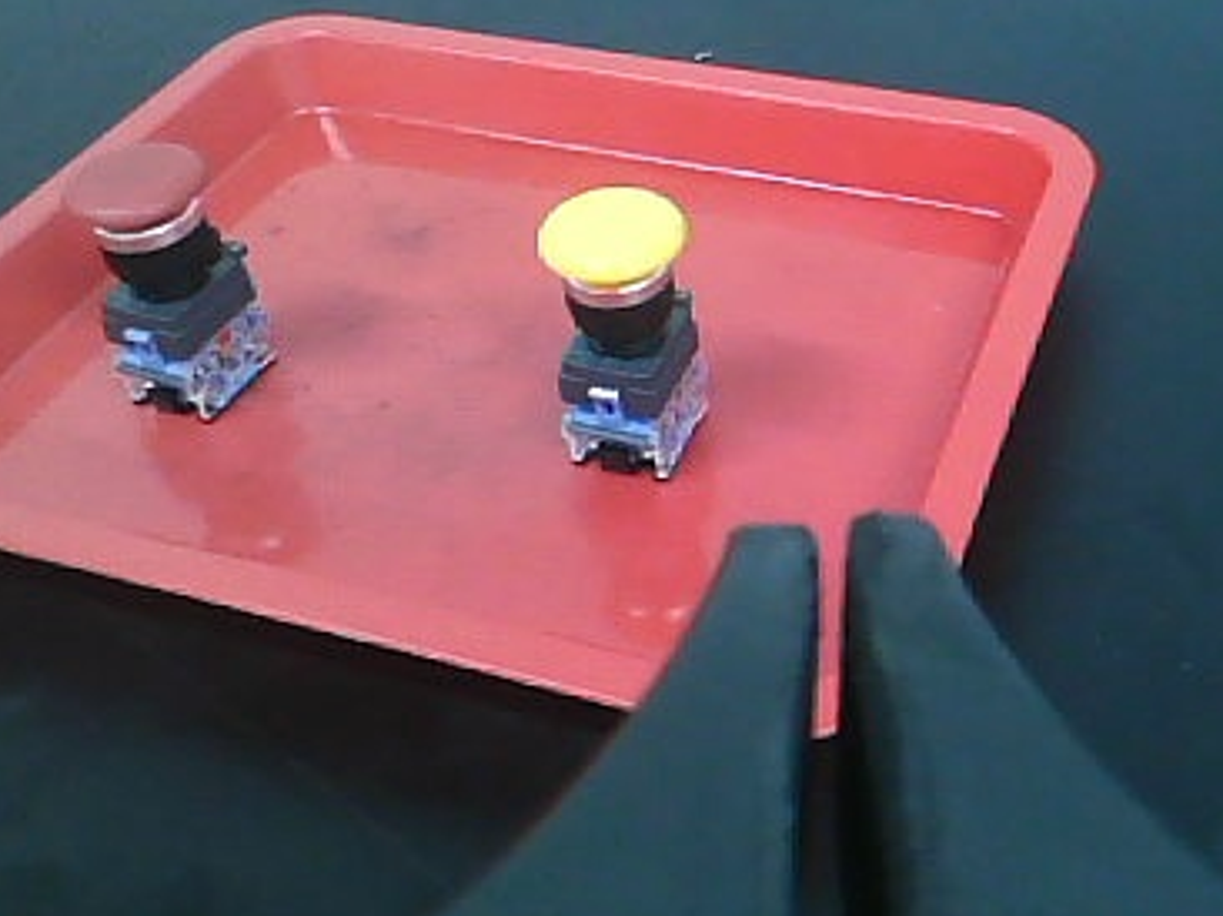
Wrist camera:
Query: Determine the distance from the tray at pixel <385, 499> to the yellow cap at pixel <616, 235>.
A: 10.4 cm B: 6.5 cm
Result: A
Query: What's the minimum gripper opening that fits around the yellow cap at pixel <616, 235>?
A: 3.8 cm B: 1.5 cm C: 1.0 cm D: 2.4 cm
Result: A
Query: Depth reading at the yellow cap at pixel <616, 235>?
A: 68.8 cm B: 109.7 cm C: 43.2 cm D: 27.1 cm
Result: C
